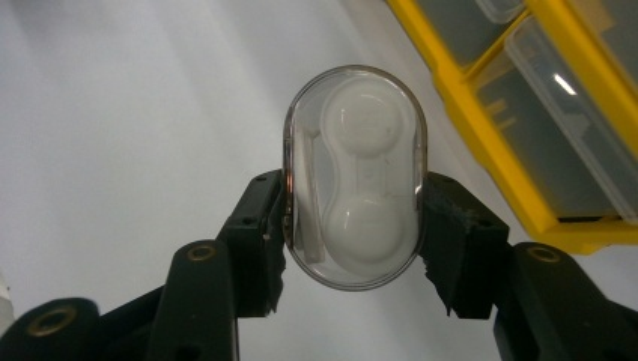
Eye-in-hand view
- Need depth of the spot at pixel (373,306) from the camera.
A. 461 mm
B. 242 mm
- B
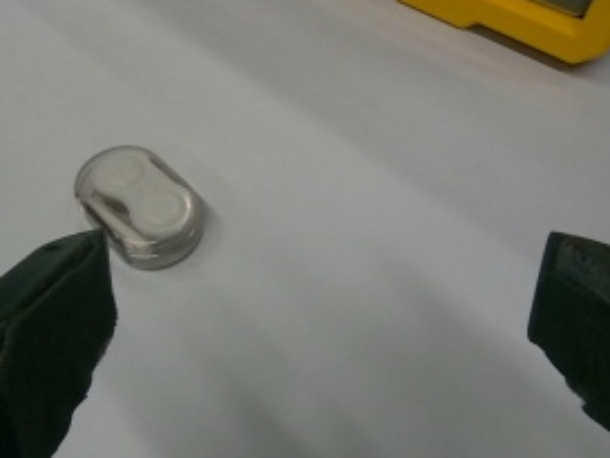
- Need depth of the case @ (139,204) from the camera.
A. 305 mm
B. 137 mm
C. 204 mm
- C
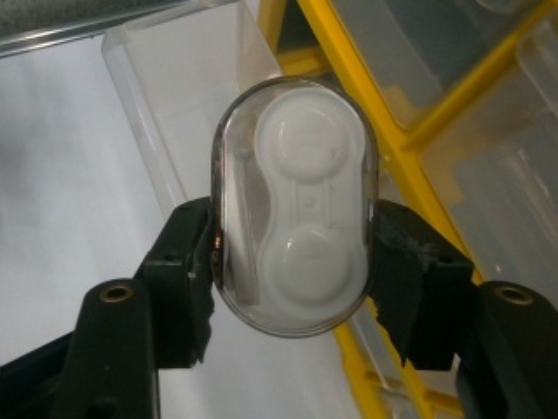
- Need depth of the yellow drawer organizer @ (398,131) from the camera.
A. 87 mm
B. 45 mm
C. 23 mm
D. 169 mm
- D
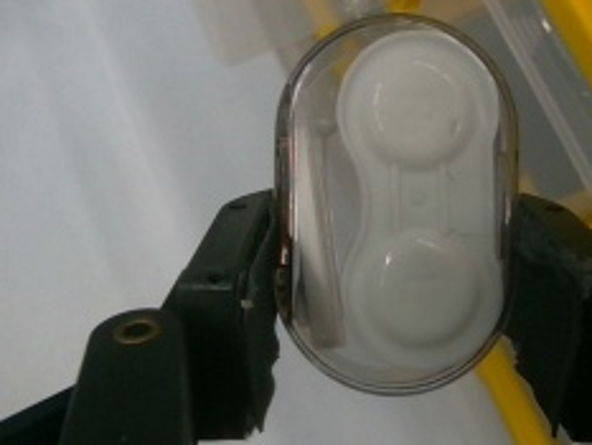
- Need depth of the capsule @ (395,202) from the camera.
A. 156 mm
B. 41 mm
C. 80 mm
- C
